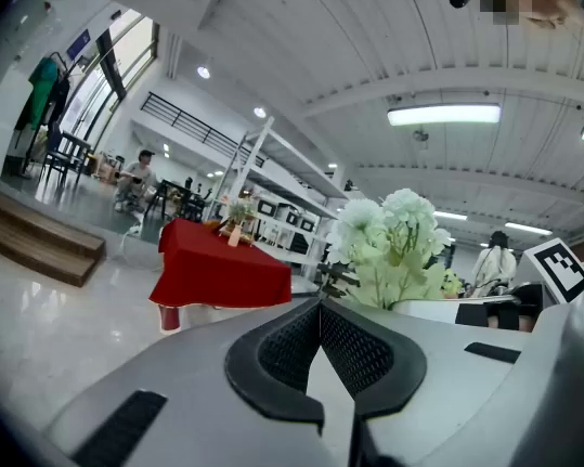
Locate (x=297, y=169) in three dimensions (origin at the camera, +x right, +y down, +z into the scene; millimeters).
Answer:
(67, -950, 2324)

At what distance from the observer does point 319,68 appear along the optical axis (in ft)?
4.665

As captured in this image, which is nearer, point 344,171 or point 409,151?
point 409,151

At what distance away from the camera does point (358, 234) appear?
184mm

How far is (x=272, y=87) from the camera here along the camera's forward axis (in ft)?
6.133

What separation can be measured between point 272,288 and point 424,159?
311.7 cm

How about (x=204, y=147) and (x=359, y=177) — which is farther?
(x=204, y=147)

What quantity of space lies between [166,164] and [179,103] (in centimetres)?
233.1

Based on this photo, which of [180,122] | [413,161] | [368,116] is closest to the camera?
[368,116]

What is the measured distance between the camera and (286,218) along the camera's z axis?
6.703ft

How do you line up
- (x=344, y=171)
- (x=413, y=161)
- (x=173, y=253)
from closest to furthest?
(x=173, y=253), (x=413, y=161), (x=344, y=171)

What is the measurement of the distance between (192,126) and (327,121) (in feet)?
19.820

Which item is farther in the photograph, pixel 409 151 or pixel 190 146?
pixel 190 146

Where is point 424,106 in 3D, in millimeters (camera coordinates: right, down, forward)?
(1263, -1243, 1013)

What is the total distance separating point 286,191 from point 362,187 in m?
2.542

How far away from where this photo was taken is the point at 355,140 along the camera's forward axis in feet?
8.216

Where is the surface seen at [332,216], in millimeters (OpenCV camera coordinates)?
(625, -270, 2496)

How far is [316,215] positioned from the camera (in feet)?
9.815

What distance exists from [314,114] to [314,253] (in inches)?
94.31

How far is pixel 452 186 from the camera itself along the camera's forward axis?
229.7 cm

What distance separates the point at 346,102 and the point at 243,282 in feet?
7.270

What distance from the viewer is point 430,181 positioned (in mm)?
2390

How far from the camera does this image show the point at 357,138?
8.024ft
